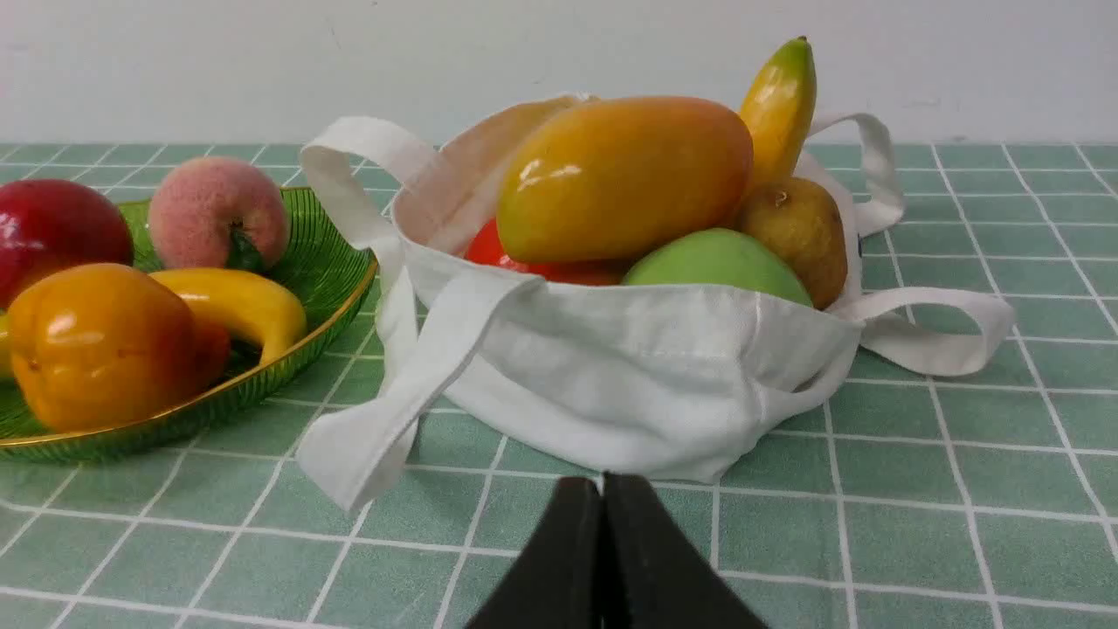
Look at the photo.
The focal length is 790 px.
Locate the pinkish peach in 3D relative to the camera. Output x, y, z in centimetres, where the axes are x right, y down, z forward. [-19.2, -7.0, 42.5]
